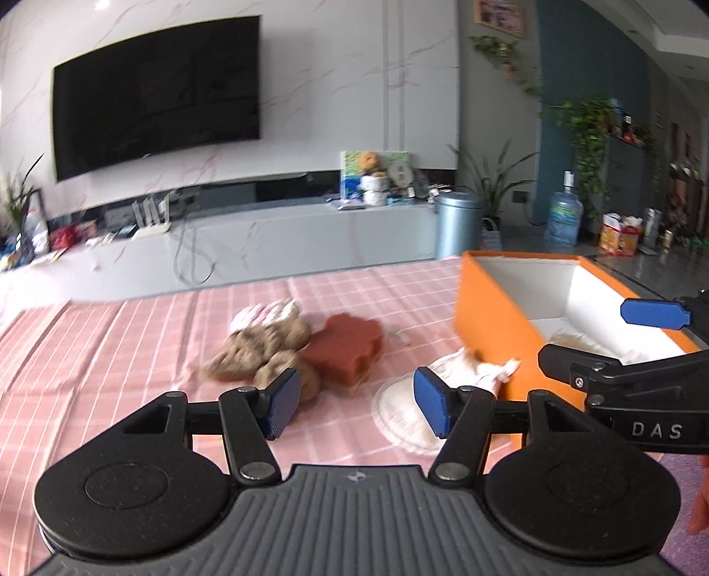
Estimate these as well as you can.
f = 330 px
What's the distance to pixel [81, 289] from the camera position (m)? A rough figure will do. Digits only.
1.3
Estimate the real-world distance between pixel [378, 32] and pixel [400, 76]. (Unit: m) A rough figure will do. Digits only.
0.3
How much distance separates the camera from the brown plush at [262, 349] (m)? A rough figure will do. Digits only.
0.3
